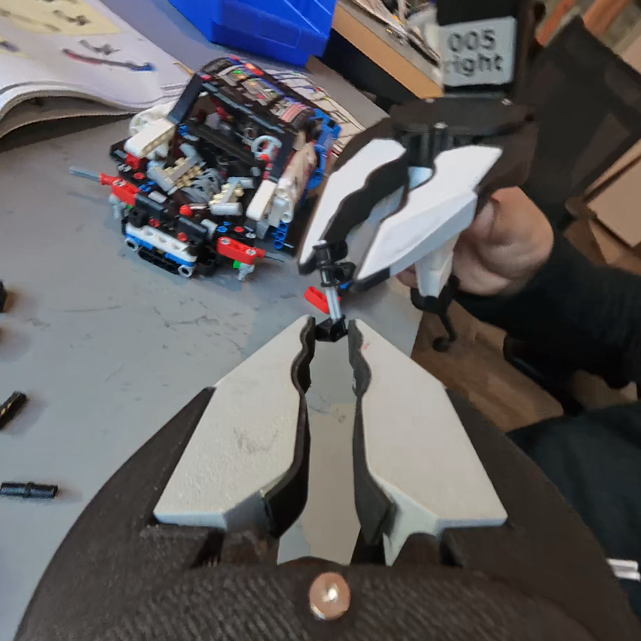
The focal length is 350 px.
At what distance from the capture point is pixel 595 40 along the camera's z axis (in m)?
1.139

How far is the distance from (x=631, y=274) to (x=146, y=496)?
41.6 cm

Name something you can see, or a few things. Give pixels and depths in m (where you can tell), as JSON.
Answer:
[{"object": "grey table", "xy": [55, 370], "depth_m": 0.157}, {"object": "half-built lego car", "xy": [220, 183], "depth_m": 0.249}, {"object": "blue bin", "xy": [256, 1]}, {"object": "thin metal axle", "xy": [332, 299], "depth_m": 0.133}, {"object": "open instruction book", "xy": [11, 54], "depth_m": 0.239}]

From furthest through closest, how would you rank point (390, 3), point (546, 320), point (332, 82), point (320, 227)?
point (390, 3) > point (332, 82) > point (546, 320) > point (320, 227)

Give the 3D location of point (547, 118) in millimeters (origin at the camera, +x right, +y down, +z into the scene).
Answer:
(779, -670, 1219)

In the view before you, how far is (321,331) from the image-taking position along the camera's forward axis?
0.443 ft

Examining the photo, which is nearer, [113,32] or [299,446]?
[299,446]

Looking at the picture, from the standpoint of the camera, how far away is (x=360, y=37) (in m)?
0.645

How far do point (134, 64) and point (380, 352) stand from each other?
1.317ft

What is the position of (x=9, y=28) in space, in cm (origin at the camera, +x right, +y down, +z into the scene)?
(-22.4, -20.8, 28.5)

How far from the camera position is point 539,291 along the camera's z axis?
10.97 inches

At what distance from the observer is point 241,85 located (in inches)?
10.50

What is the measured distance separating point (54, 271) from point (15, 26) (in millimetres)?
244

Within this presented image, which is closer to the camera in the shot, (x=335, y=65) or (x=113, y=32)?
(x=113, y=32)

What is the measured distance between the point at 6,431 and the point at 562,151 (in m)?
1.549

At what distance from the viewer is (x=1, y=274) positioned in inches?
6.87

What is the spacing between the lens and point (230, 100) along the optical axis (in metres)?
0.252

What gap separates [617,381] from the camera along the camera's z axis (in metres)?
0.330
